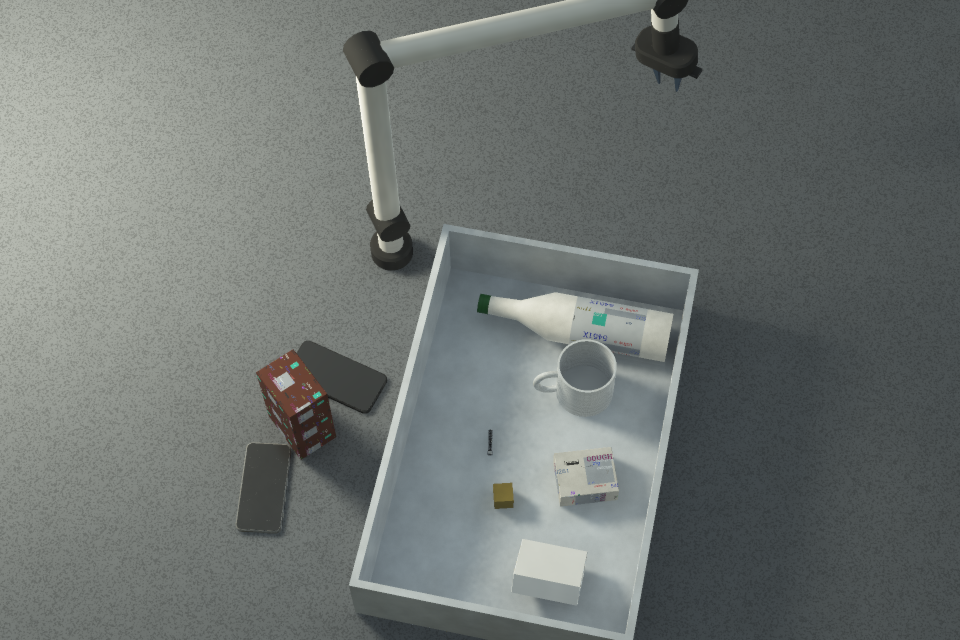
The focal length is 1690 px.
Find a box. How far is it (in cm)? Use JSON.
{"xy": [585, 476], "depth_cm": 251.8}
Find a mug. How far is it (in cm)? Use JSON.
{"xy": [582, 378], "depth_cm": 262.9}
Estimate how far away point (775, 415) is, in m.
2.604
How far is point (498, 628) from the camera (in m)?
2.385
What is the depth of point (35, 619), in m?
2.465
